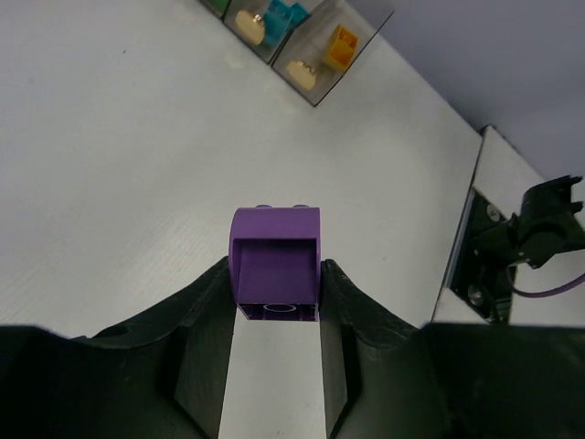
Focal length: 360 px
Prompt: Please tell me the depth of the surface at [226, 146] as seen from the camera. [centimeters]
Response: around 38.1 centimeters

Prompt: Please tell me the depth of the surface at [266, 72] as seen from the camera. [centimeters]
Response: around 44.7 centimeters

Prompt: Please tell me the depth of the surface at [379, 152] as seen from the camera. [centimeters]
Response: around 50.0 centimeters

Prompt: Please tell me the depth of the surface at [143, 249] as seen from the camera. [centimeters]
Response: around 30.5 centimeters

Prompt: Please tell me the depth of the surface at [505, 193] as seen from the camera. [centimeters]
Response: around 62.2 centimeters

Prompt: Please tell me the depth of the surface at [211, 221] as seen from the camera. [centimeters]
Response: around 34.3 centimeters

